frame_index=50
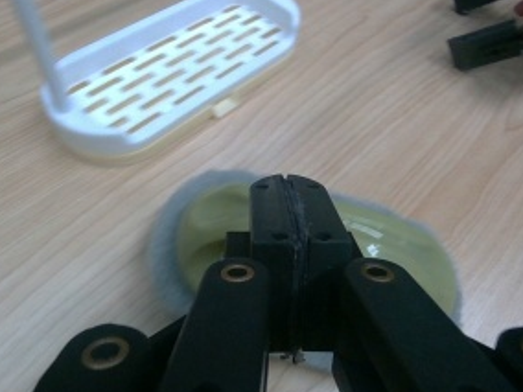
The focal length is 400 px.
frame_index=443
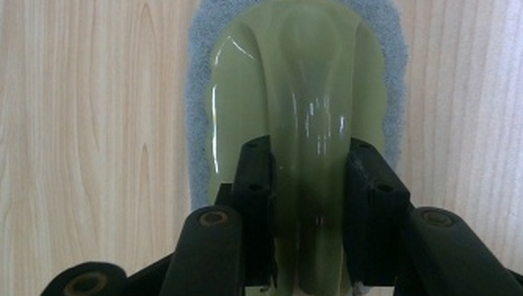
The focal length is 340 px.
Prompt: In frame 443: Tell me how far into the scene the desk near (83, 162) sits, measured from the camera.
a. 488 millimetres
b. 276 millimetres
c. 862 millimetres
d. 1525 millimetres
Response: b

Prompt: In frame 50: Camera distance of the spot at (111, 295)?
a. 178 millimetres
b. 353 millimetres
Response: a

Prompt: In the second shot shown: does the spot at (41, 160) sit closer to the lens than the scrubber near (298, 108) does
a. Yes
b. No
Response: b

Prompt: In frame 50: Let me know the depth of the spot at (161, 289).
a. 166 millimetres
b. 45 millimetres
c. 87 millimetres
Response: a

